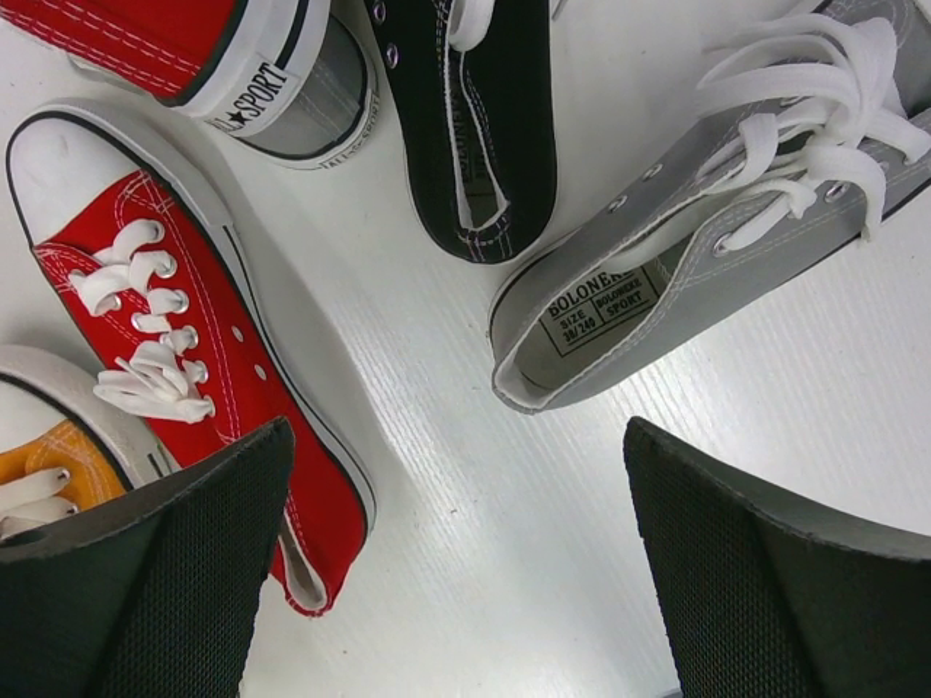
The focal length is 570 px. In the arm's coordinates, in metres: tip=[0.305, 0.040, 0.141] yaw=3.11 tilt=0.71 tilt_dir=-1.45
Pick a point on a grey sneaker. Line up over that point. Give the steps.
Grey sneaker: pixel (806, 149)
Where the gripper would land: (491, 349)
Offset right in the image ≈ 0.106 m
Offset up in the image ≈ 0.077 m
Image right, in the arm's axes = (cos(yaw), sin(yaw)) = (cos(3.11), sin(3.11)) = (-1.000, 0.032)
Image up, in the arm's axes = (-sin(yaw), cos(yaw)) = (-0.032, -1.000)
Move = offset right * image right + offset up * image up = 0.106 * (-1.000, 0.032) + 0.077 * (-0.032, -1.000) = (-0.108, -0.074) m
New position = tip + move = (0.305, 0.040) + (-0.108, -0.074) = (0.197, -0.034) m
Length of the move = sqrt((-0.108)^2 + (-0.074)^2) = 0.131 m
Lined up to begin with (within 0.02 m)? 0.131 >= 0.02, so no
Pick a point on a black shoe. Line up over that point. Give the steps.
Black shoe: pixel (473, 102)
Where the gripper would land: (491, 349)
Offset right in the image ≈ -0.002 m
Offset up in the image ≈ 0.099 m
Image right, in the arm's axes = (cos(yaw), sin(yaw)) = (cos(3.11), sin(3.11)) = (-1.000, 0.032)
Image up, in the arm's axes = (-sin(yaw), cos(yaw)) = (-0.032, -1.000)
Move = offset right * image right + offset up * image up = -0.002 * (-1.000, 0.032) + 0.099 * (-0.032, -1.000) = (-0.001, -0.099) m
New position = tip + move = (0.305, 0.040) + (-0.001, -0.099) = (0.304, -0.059) m
Length of the move = sqrt((-0.001)^2 + (-0.099)^2) = 0.099 m
Lined up to begin with (within 0.02 m)? 0.099 >= 0.02, so no
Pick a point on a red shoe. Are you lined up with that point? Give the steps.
Red shoe: pixel (127, 226)
Where the gripper would land: (491, 349)
Offset right in the image ≈ -0.149 m
Offset up in the image ≈ 0.058 m
Image right, in the arm's axes = (cos(yaw), sin(yaw)) = (cos(3.11), sin(3.11)) = (-1.000, 0.032)
Image up, in the arm's axes = (-sin(yaw), cos(yaw)) = (-0.032, -1.000)
Move = offset right * image right + offset up * image up = -0.149 * (-1.000, 0.032) + 0.058 * (-0.032, -1.000) = (0.147, -0.063) m
New position = tip + move = (0.305, 0.040) + (0.147, -0.063) = (0.452, -0.023) m
Length of the move = sqrt(0.147^2 + (-0.063)^2) = 0.160 m
Lined up (within 0.02 m)? 0.160 >= 0.02, so no
